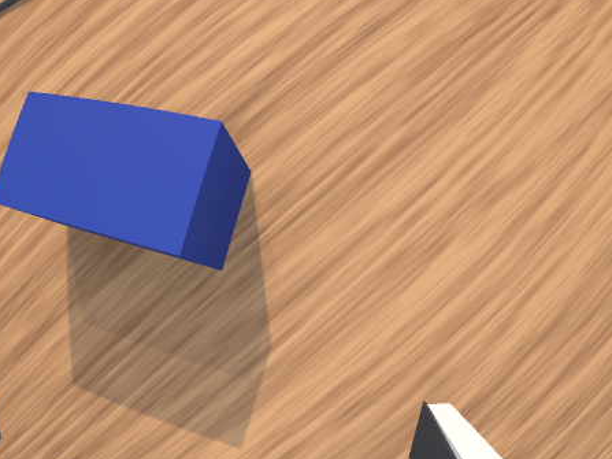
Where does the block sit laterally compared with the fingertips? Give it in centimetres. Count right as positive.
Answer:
-1.2
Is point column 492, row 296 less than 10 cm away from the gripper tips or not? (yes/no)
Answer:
Yes.
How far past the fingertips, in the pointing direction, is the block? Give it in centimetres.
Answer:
0.9
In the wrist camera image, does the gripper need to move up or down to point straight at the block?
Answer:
up
